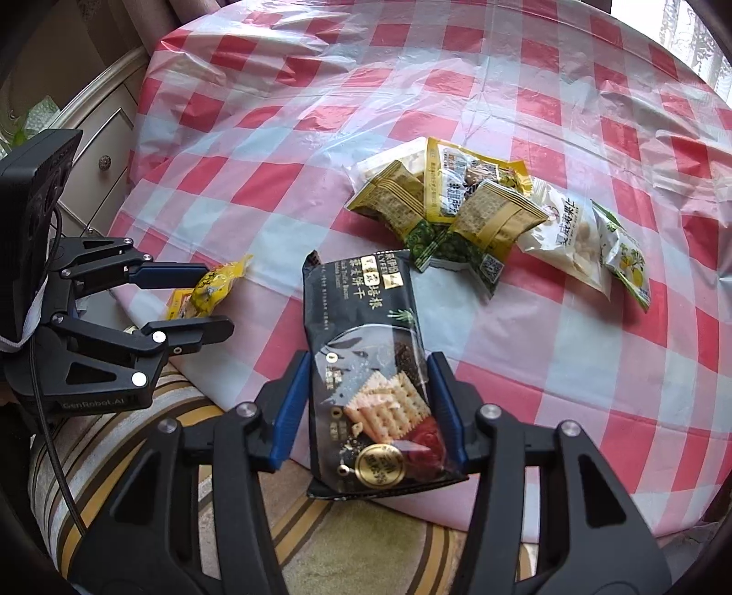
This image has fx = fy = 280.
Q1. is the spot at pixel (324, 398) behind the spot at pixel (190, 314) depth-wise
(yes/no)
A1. no

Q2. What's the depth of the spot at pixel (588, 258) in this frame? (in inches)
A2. 5.7 in

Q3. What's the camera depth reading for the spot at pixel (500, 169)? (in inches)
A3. 6.9 in

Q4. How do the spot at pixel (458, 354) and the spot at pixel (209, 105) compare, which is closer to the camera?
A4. the spot at pixel (458, 354)

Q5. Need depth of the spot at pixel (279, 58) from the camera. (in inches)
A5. 12.0 in

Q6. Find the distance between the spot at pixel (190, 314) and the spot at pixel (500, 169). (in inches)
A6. 9.1 in

